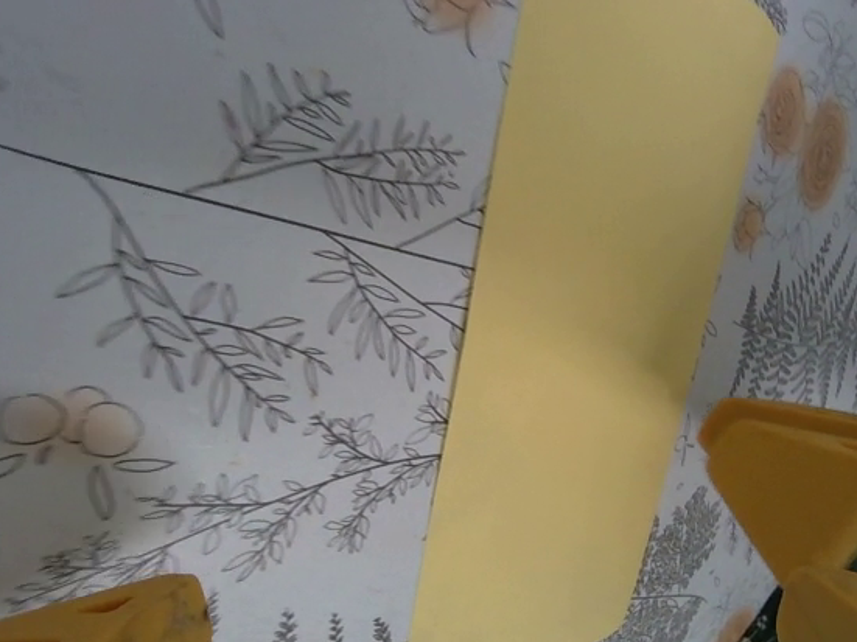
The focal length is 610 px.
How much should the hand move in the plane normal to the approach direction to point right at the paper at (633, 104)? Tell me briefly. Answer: You'd move 0.036 m to the right and 0.067 m up.
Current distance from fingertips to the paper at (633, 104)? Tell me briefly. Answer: Distance from the fingertips to the paper at (633, 104): 0.127 m.
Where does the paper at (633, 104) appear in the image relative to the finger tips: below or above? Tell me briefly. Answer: In the image, the paper at (633, 104) is above the finger tips.
